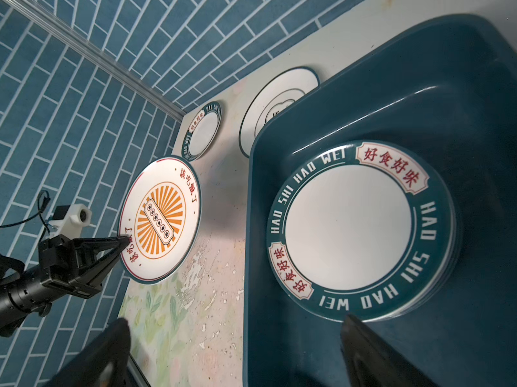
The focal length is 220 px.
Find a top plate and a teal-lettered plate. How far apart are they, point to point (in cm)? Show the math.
Top plate: pixel (287, 87), depth ≈ 43.0 cm
Teal-lettered plate: pixel (363, 250), depth ≈ 20.4 cm
Difference across the image ≈ 25.4 cm
Depth difference = 43.0 - 20.4 = 22.6 cm
Straight-line distance = sqrt(difference across the image^2 + depth difference^2) = sqrt(25.4^2 + 22.6^2) = 34.0 cm
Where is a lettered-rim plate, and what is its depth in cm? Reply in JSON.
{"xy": [408, 281], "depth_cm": 17.3}
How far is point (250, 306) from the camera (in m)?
0.244
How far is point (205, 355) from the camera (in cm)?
36.6
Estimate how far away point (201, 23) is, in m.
0.515
